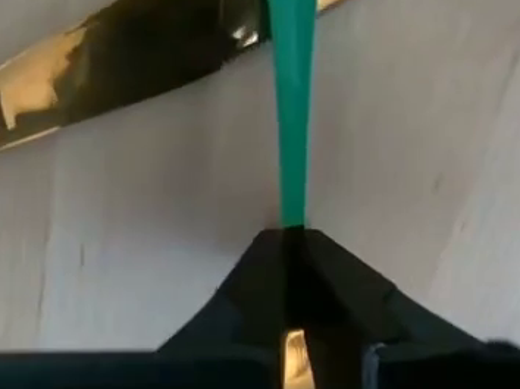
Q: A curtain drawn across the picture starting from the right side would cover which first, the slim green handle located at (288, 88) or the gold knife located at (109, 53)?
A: the slim green handle
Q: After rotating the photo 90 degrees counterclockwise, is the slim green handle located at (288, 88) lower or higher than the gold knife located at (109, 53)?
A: higher
